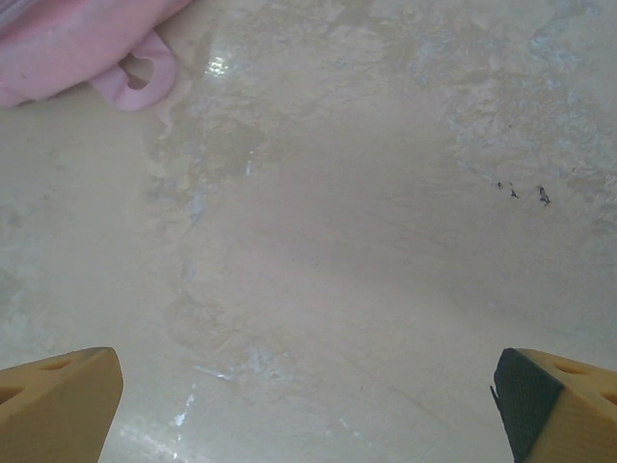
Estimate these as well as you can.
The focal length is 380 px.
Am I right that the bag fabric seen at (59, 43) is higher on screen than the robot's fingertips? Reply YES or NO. YES
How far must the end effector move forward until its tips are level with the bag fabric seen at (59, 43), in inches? 8.0 in
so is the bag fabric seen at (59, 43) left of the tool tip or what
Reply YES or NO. YES
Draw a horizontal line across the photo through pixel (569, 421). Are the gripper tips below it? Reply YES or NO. NO
